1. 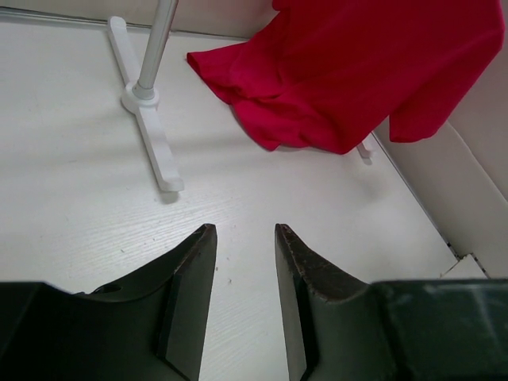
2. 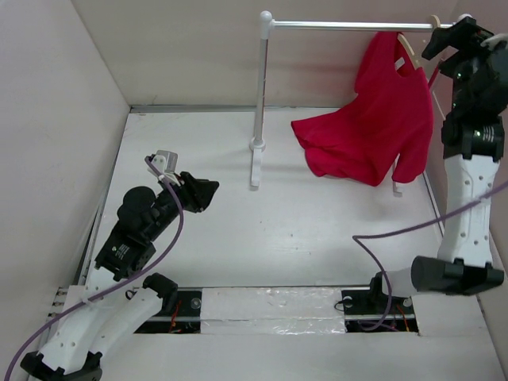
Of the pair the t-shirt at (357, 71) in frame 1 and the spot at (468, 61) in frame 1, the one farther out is the t-shirt at (357, 71) in frame 1.
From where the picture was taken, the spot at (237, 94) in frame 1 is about 0.639 metres away.
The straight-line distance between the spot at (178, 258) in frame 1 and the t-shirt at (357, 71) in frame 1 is 0.665 metres.
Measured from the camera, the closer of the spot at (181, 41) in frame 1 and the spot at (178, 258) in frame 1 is the spot at (178, 258) in frame 1.
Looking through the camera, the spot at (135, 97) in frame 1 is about 0.494 metres away.
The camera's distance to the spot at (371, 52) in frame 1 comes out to 0.624 metres.
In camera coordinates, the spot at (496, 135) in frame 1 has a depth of 0.674 metres.
